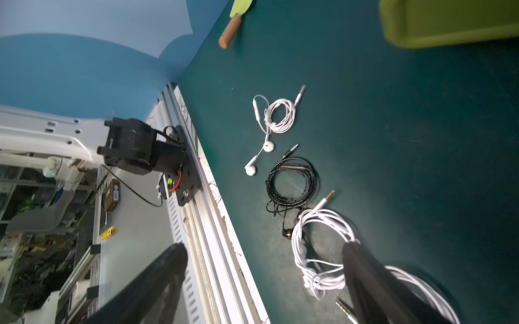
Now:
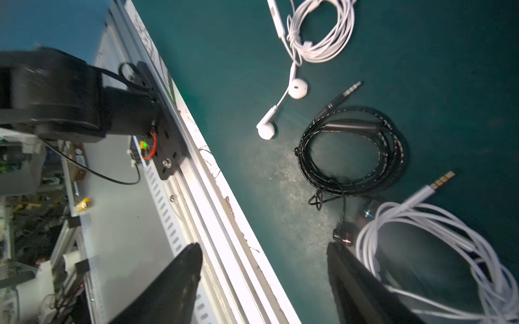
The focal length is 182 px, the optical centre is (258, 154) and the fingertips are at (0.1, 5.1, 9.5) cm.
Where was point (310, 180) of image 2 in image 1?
[273, 200]
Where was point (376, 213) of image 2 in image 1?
[302, 215]
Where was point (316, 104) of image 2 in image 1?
[277, 155]
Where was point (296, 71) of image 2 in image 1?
[268, 137]
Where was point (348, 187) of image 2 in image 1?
[292, 203]
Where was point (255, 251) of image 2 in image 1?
[238, 255]
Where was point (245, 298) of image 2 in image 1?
[228, 296]
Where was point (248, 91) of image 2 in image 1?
[242, 147]
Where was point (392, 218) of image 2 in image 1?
[309, 219]
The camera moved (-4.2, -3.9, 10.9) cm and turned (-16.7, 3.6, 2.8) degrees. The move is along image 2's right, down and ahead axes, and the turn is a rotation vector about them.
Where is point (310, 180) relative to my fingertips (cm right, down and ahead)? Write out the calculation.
Same point in image 1: (273, 200)
Lens distortion: small
With the camera's turn undone = (273, 200) rotated by (16.7, -3.6, -2.8) degrees = (262, 145)
Disparity in x = 262 - 310 = -48 px
Pixels from centre = 262 - 258 = 4 px
Depth = (focal length * move right - pixels from centre * move ahead) / disparity = (182 * (-4.2) - 4 * 10.9) / (-48) = (-764.4 - 43.6) / (-48) = -808 / (-48) = 16.8 cm
Right of the camera = (x - centre x) * depth / focal length = (310 - 258) * 16.8 / 182 = 4.8 cm
Down from the camera = (y - centre y) * depth / focal length = (180 - 154) * 16.8 / 182 = 2.4 cm
Offset = (right, down, depth) - fingertips = (4.8, 2.4, 16.8) - (0.1, 5.1, 9.5) = (4.7, -2.7, 7.3) cm
Between the fingers? no
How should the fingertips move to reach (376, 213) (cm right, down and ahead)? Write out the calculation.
Same point in image 1: (302, 215)
Lens distortion: small
With the camera's turn undone = (302, 215) rotated by (16.7, -3.6, -2.8) degrees = (290, 158)
Disparity in x = 290 - 376 = -86 px
Pixels from centre = 290 - 258 = 32 px
Depth = (focal length * move right - pixels from centre * move ahead) / disparity = (182 * (-4.2) - 32 * 10.9) / (-86) = (-764.4 - 348.8) / (-86) = -1113.2 / (-86) = 12.9 cm
Right of the camera ~ 8.4 cm
Down from the camera ~ 3.9 cm
Offset = (right, down, depth) - fingertips = (8.4, 3.9, 12.9) - (0.1, 5.1, 9.5) = (8.3, -1.2, 3.4) cm
Between the fingers? no
